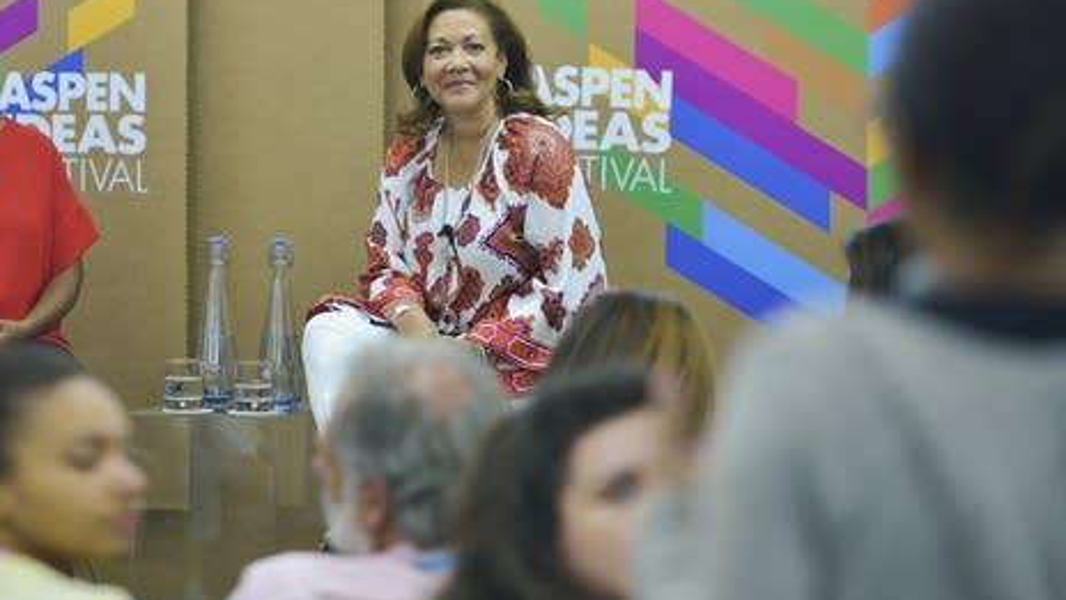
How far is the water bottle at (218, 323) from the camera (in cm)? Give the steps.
Edge pixels: (208, 237), (221, 411)
Physical size ≈ 37.9 cm
Size in pixels = √((221 − 208)² + (411 − 237)²) = 174 px
Focal length ≈ 4640 px
Depth = focal length × physical size ÷ size in pixels = 4640 × 37.9 ÷ 174 = 1010.7 cm
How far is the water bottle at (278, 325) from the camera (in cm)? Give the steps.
Edge pixels: (272, 239), (284, 413)
Physical size ≈ 38.0 cm
Size in pixels = √((284 − 272)² + (413 − 239)²) = 174 px
Depth = focal length × physical size ÷ size in pixels = 4640 × 38.0 ÷ 174 = 1013.3 cm
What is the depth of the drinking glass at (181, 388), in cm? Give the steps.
Edge pixels: (183, 357), (183, 413)
Physical size ≈ 12.0 cm
Size in pixels = 413 − 357 = 56 px
Depth = focal length × physical size ÷ size in pixels = 4640 × 12.0 ÷ 56 = 994.3 cm
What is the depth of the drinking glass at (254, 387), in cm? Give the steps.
Edge pixels: (251, 360), (251, 414)
Physical size ≈ 11.7 cm
Size in pixels = 414 − 360 = 54 px
Depth = focal length × physical size ÷ size in pixels = 4640 × 11.7 ÷ 54 = 1005.3 cm
